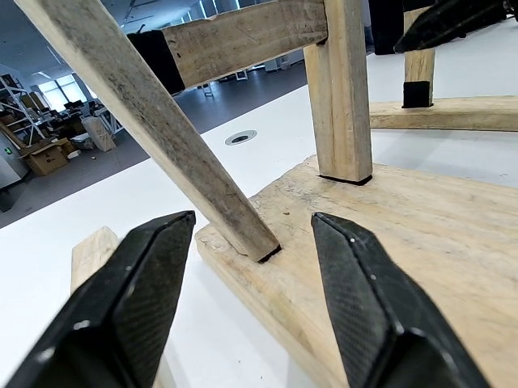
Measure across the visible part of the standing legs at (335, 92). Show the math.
Actual size ≈ 3.8 cm
Edge pixels: (309, 94), (367, 90)
Apparent size = √((367 − 309)² + (94 − 90)²) = 58 px
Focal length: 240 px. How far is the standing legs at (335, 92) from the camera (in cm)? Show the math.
Depth = focal length × actual size ÷ apparent size = 240 × 3.8 ÷ 58 = 15.7 cm
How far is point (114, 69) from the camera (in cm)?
8.8
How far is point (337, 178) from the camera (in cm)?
19.0
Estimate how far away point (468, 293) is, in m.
0.097
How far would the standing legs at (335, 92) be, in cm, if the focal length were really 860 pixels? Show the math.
Depth = focal length × actual size ÷ apparent size = 860 × 3.8 ÷ 58 = 56.3 cm
